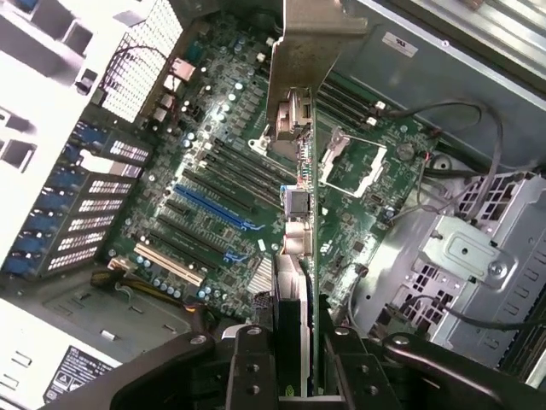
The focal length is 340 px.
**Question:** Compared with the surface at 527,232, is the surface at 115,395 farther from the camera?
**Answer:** no

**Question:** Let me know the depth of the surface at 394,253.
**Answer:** 16.2 inches

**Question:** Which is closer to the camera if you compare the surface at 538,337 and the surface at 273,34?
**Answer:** the surface at 538,337

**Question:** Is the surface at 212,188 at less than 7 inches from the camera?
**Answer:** no

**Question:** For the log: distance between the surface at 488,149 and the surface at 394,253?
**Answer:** 6.2 inches

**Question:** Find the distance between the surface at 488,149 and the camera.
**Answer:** 14.6 inches

